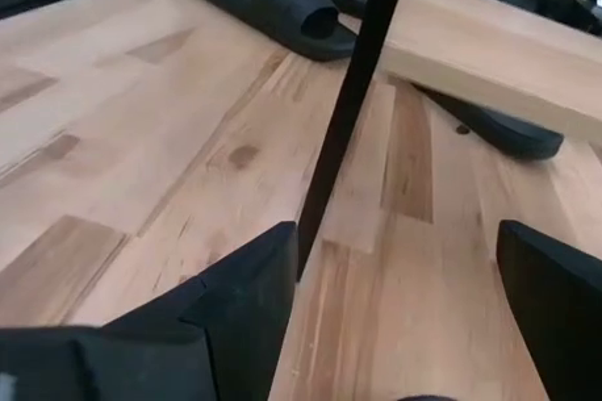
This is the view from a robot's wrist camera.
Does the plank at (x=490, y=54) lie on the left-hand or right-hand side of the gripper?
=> Right.
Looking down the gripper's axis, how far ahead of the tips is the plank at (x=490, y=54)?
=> About 10.8 cm.
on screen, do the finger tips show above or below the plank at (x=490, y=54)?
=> Below.
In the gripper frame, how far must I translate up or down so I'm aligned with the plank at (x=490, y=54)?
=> 3.4 cm up.
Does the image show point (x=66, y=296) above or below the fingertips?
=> Below.
